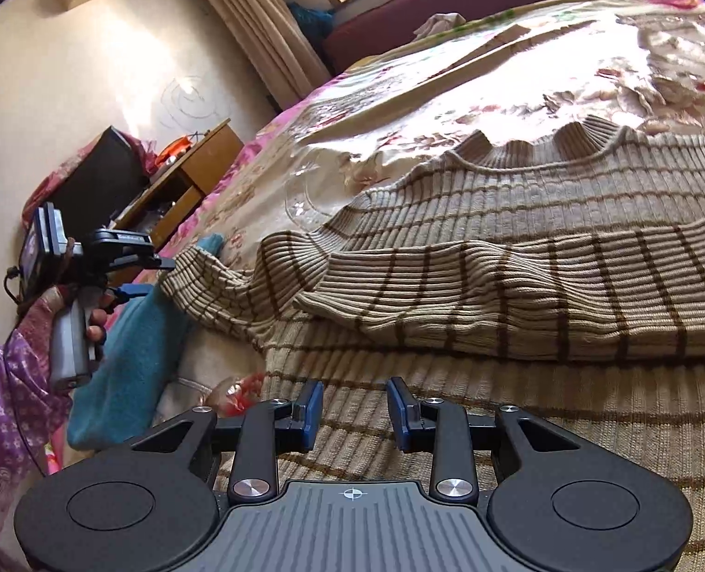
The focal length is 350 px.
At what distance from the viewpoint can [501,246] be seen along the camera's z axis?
0.191 m

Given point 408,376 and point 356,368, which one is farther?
point 356,368

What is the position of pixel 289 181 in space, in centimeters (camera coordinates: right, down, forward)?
(-9.0, -15.0, 47.8)

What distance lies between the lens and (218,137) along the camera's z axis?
1.404 metres

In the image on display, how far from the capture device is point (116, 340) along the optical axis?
37.0 centimetres

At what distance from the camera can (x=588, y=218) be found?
0.568 feet

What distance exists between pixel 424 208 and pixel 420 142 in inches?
6.14

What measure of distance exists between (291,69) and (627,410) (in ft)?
7.975

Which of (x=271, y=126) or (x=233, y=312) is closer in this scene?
(x=233, y=312)

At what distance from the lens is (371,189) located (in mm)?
325

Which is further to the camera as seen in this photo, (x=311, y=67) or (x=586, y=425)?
(x=311, y=67)

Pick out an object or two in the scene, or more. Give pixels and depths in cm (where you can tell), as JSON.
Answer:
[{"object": "purple patterned sleeve", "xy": [10, 400]}, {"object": "sweater", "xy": [516, 243], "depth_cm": 19.7}]

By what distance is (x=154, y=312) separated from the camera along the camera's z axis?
0.362 meters

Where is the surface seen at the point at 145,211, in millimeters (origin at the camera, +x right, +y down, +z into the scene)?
(-873, -326, 1252)

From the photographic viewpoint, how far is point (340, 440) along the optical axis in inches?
6.73

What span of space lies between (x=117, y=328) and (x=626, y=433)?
0.547 meters

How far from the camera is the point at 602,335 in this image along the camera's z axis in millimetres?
122

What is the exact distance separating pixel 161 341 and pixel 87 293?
0.112 m
